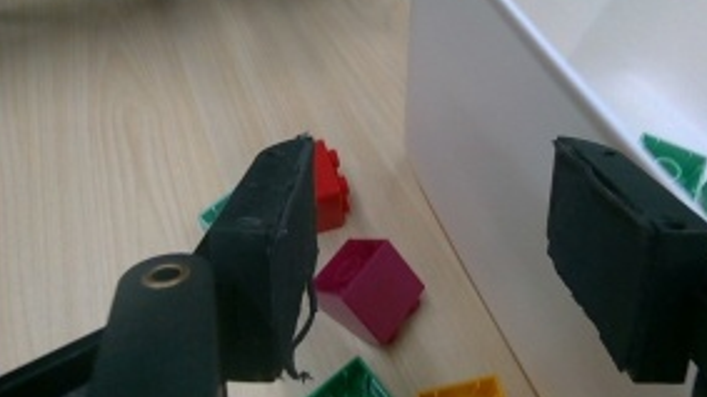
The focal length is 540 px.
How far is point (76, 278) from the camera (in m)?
0.241
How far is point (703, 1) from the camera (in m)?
0.270
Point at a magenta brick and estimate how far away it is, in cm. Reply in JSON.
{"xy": [370, 285], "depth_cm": 21.5}
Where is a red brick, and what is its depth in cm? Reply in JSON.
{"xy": [328, 186], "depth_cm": 24.0}
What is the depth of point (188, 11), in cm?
35.7
